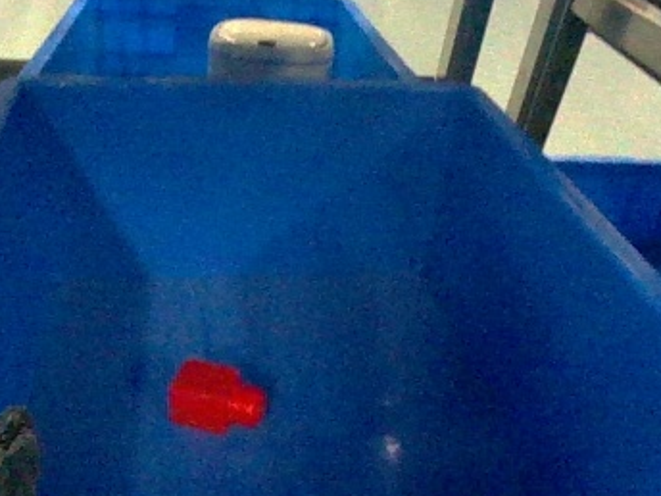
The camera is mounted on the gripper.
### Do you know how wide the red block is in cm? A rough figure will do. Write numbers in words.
four centimetres

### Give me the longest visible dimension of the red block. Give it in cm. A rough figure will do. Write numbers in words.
six centimetres

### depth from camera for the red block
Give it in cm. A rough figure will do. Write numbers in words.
forty-nine centimetres

